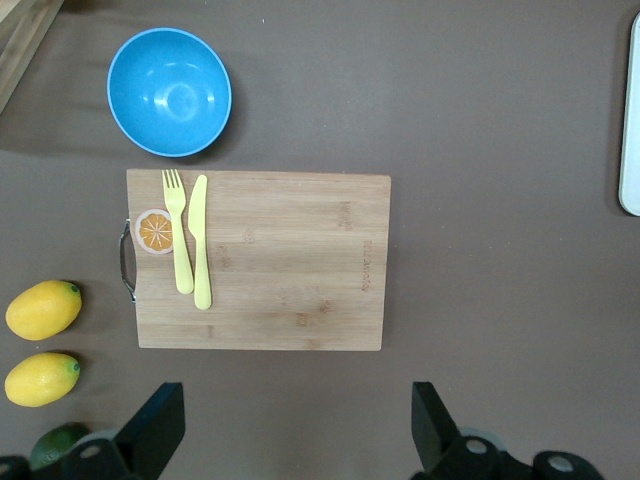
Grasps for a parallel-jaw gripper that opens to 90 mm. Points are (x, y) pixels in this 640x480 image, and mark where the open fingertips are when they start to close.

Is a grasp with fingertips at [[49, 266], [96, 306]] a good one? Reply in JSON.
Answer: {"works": false, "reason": "slips"}

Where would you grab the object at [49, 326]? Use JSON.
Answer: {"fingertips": [[29, 279], [68, 336]]}

